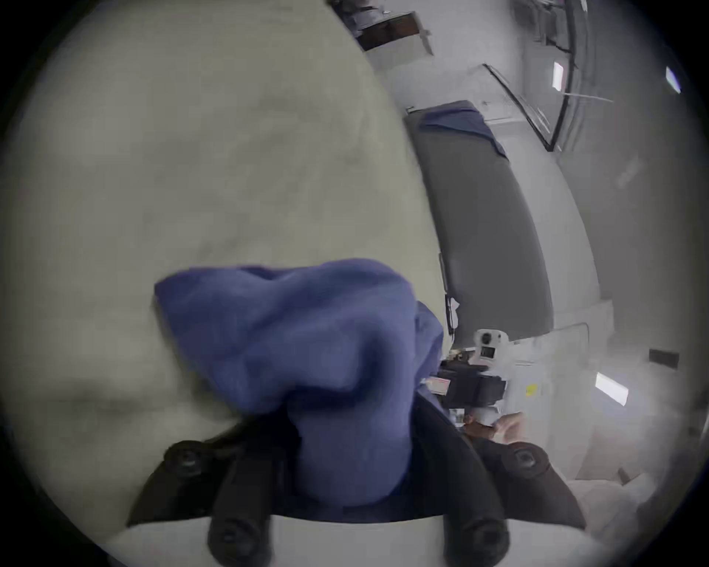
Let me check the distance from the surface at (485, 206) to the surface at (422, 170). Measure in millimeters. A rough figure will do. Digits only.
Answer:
383
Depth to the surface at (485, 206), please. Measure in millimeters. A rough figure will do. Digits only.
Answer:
809
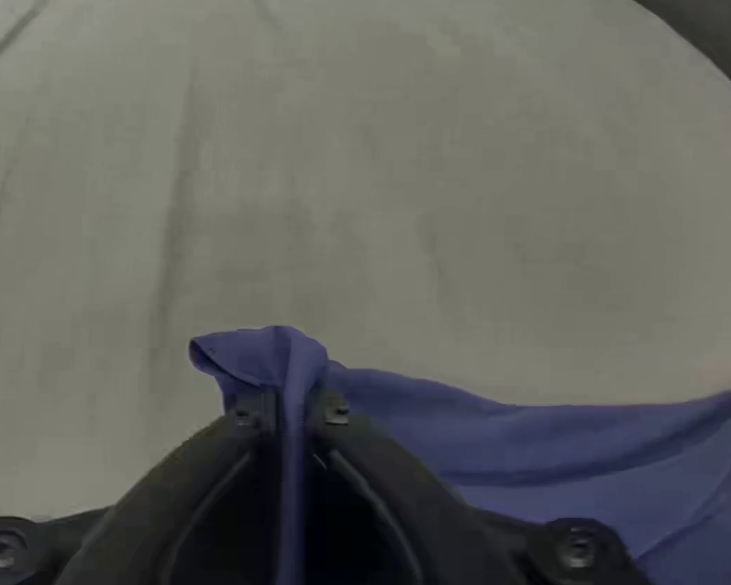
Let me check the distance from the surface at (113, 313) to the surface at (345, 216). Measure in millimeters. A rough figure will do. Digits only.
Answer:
143
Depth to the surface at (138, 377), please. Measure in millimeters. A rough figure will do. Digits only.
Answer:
169
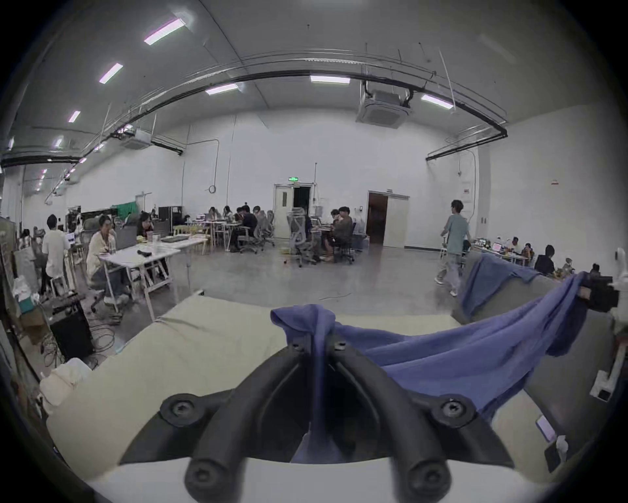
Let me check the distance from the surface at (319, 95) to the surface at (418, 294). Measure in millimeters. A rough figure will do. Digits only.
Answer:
6663
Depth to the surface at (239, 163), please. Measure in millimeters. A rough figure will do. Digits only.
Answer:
6389
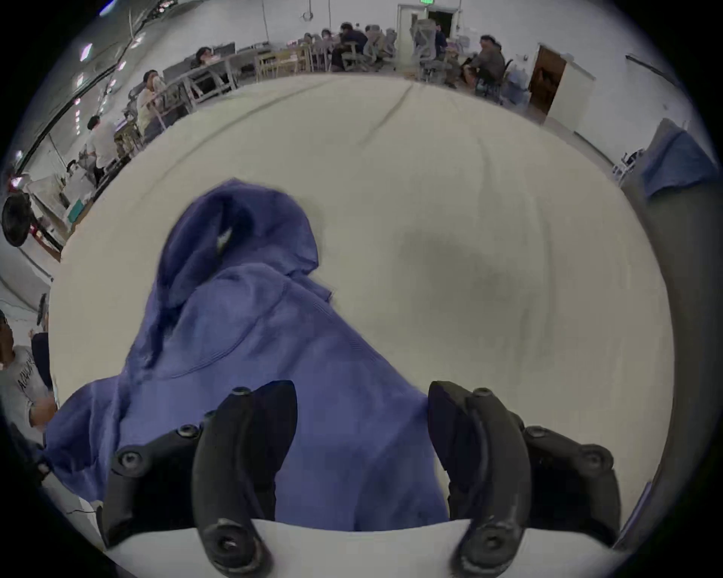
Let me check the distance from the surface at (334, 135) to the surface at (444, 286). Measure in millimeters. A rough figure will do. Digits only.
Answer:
268
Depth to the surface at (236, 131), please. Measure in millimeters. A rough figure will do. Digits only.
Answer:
303
